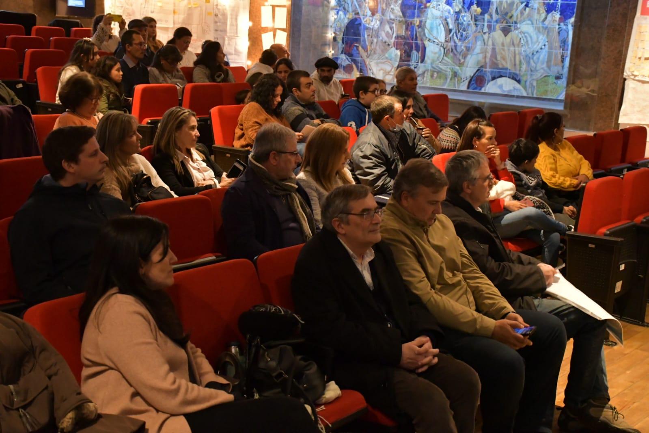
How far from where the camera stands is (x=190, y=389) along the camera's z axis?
6.53 feet

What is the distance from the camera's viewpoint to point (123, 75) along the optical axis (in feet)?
23.5

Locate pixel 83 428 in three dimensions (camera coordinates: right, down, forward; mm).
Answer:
(-619, 544, 1797)

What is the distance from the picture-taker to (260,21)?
40.1ft

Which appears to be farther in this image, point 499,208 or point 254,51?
point 254,51

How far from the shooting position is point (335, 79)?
8.24 m

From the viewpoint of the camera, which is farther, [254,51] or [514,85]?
[254,51]

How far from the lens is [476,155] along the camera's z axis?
3.21m

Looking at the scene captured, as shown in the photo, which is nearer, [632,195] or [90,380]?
[90,380]

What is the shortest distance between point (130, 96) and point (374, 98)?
104 inches

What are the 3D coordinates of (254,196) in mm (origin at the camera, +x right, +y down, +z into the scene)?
(-325, -91, 3236)

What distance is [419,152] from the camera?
536cm

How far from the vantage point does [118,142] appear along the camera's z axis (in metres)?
3.52

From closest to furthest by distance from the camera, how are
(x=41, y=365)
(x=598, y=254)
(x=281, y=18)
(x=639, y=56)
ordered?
(x=41, y=365)
(x=598, y=254)
(x=639, y=56)
(x=281, y=18)

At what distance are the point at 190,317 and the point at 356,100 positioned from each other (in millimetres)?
4341

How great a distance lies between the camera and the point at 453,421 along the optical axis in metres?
2.40

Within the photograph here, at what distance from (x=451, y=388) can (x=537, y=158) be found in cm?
353

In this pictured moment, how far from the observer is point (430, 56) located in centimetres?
1070

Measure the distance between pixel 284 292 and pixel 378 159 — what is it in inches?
89.5

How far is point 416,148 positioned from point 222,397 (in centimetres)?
362

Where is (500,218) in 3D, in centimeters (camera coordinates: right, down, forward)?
(113, 1, 449)

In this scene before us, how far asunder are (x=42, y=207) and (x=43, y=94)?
14.9ft

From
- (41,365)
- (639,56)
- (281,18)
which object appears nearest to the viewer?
(41,365)
